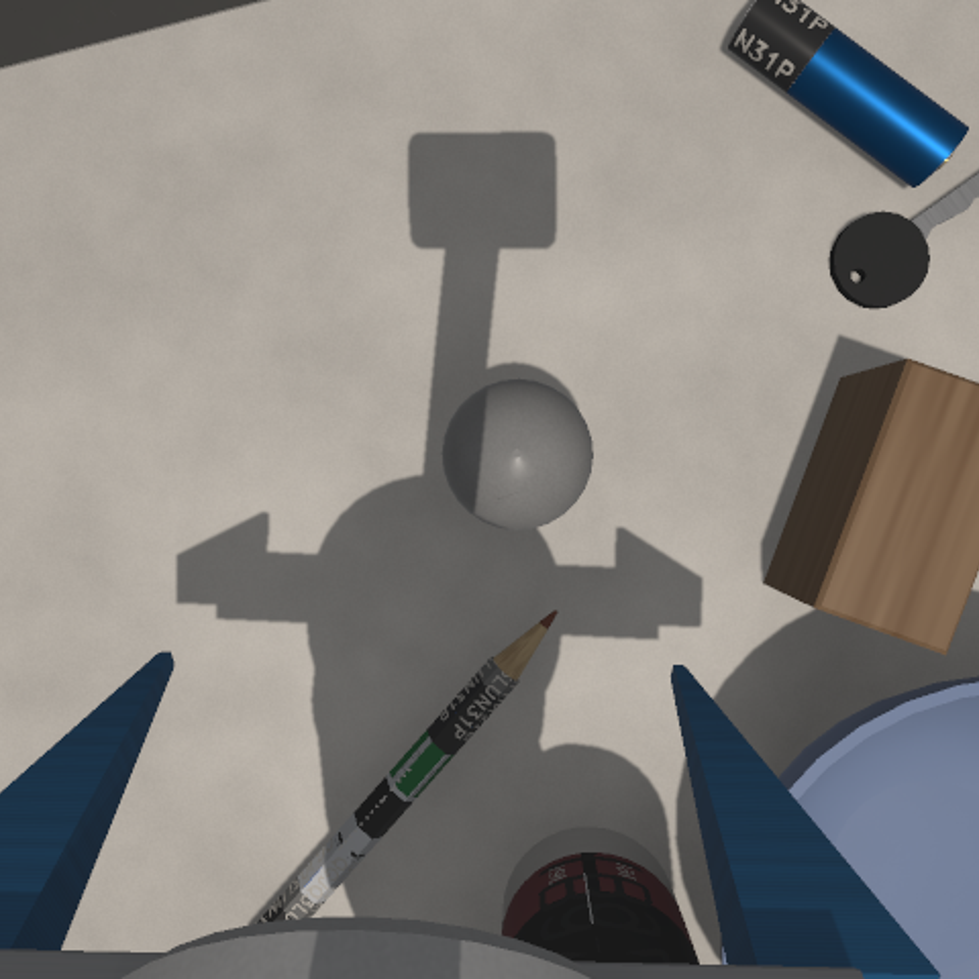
* **L/R of the block w.r.t. gripper:** right
* **the ball horizontal side vs hand:** right
* **gripper tip distance to the battery (m):** 0.182
* **the key left-right relation to gripper:** right
* **the pencil left/right of gripper:** left
* **the spot at pixel <757, 80> lateral offset from the jaws (m; use signs: + is right):** 0.088
* **tool tip to the ball along axis (m):** 0.051
* **TCP to the pencil along tool axis (m):** 0.025
